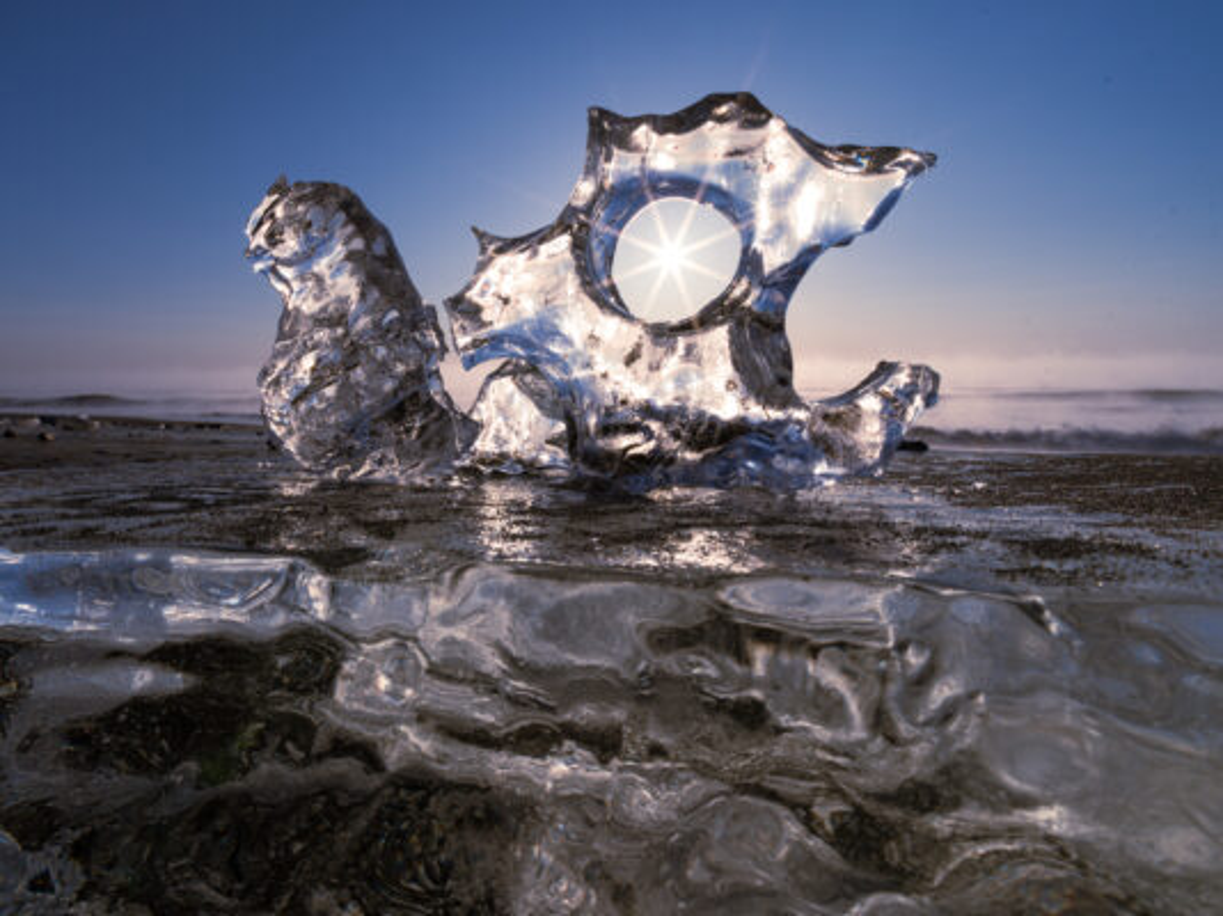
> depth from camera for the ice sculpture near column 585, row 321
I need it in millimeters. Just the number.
626
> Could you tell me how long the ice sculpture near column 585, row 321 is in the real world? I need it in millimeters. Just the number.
480
